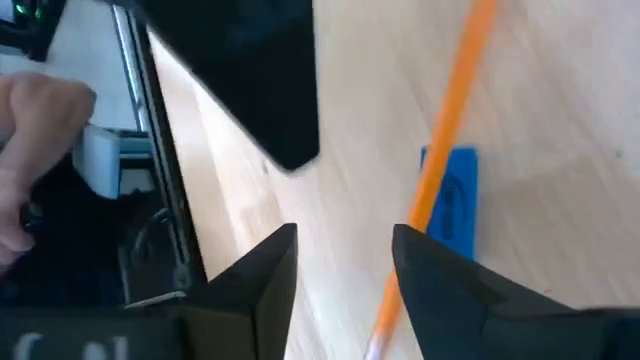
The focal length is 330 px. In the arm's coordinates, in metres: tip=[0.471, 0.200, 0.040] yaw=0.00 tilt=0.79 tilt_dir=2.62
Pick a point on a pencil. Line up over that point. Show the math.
Pencil: at (449, 118)
Spot straight below the gripper: (411, 220)
Gap right in the image ~ 0.018 m
Gap up in the image ~ 0.042 m
Image right, in the arm's axes = (cos(yaw), sin(yaw)) = (cos(0.00), sin(0.00)) = (1.000, 0.000)
Image up, in the arm's axes = (-sin(yaw), cos(yaw)) = (0.000, 1.000)
Move = gap right * image right + gap up * image up = 0.018 * (1.000, 0.000) + 0.042 * (0.000, 1.000) = (0.018, 0.042) m
Goal = tip + move = (0.471, 0.200) + (0.018, 0.042) = (0.489, 0.242) m
Distance to move = sqrt(0.018**2 + 0.042**2) = 0.046 m
Lined up already (within 0.02 m)? 0.046 >= 0.02, so no
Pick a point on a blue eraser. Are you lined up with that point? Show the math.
Blue eraser: at (460, 204)
Spot straight below the gripper: (411, 220)
Gap right in the image ~ 0.023 m
Gap up in the image ~ 0.008 m
Image right, in the arm's axes = (cos(yaw), sin(yaw)) = (cos(0.00), sin(0.00)) = (1.000, 0.000)
Image up, in the arm's axes = (-sin(yaw), cos(yaw)) = (0.000, 1.000)
Move = gap right * image right + gap up * image up = 0.023 * (1.000, 0.000) + 0.008 * (0.000, 1.000) = (0.023, 0.008) m
Goal = tip + move = (0.471, 0.200) + (0.023, 0.008) = (0.494, 0.208) m
Distance to move = sqrt(0.023**2 + 0.008**2) = 0.024 m
Lined up (within 0.02 m)? 0.024 >= 0.02, so no
